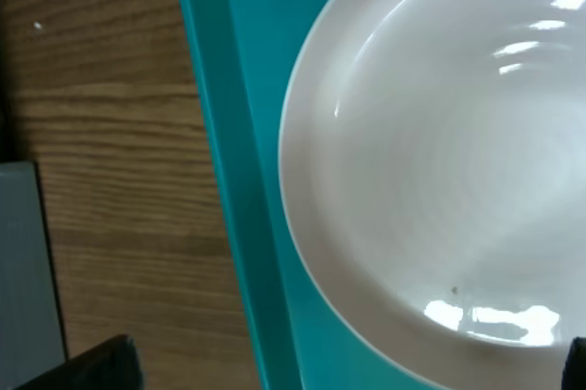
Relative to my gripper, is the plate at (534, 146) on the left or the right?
Easy: right.
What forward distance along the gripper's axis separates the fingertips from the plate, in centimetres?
Around 9.1 cm to go.
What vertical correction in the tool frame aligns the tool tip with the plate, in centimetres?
Nudge it 1.9 cm up.
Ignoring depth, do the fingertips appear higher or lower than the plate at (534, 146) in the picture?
The fingertips are lower in the picture.
